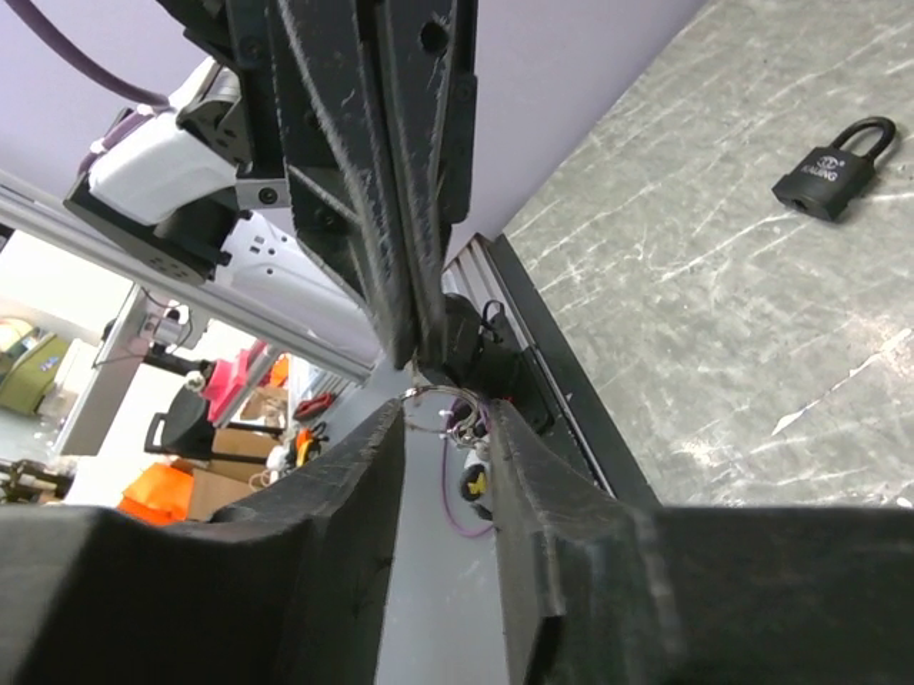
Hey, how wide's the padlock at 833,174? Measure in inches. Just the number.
1.9
